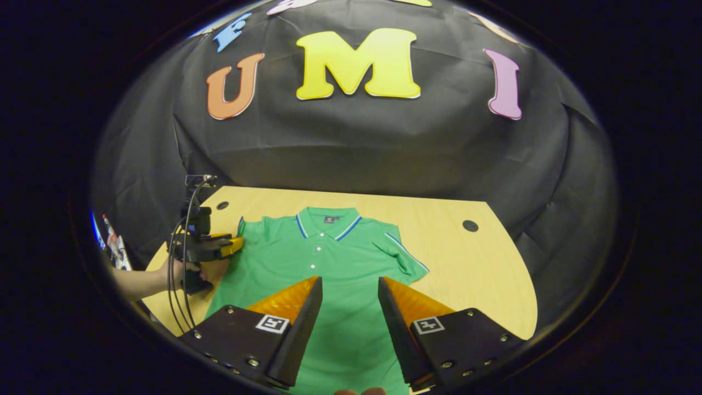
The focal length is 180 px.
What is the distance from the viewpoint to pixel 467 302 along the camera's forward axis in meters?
0.243

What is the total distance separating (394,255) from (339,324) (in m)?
0.205

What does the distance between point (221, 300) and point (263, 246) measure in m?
0.194

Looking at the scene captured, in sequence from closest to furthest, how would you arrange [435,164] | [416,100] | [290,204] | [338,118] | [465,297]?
[465,297] → [416,100] → [338,118] → [435,164] → [290,204]

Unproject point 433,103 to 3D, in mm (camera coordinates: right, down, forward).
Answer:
(225, -305, 372)

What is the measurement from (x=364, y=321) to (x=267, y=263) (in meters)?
0.240

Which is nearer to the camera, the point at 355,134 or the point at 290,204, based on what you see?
the point at 355,134

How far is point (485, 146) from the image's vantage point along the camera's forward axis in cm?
41.3

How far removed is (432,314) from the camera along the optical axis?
0.250 ft

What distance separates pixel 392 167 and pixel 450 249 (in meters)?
0.318

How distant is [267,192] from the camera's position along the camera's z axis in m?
0.620

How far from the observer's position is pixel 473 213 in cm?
50.0

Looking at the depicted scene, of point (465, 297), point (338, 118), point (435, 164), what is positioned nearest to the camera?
point (465, 297)

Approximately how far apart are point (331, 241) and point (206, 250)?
0.928 feet

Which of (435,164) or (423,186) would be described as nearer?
(435,164)

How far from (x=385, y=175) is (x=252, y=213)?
456 mm

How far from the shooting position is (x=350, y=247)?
0.400 meters

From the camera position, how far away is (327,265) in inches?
13.75

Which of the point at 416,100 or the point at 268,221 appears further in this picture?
the point at 268,221

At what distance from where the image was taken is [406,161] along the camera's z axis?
1.641 feet

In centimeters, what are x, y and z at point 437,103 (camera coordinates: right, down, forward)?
(23.6, -30.6, 37.0)

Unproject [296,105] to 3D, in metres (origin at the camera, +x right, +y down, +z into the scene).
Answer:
(-0.165, -0.329, 0.435)

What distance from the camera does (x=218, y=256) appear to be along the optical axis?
244 mm
